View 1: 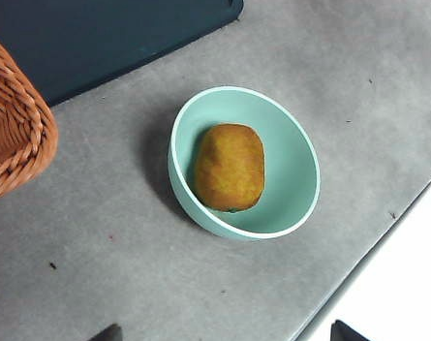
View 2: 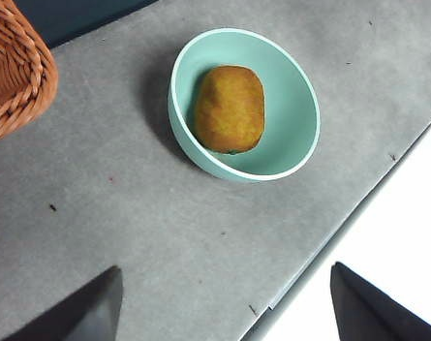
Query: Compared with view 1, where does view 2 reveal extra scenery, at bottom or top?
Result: bottom
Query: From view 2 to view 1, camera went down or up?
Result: up
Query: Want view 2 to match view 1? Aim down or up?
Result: up
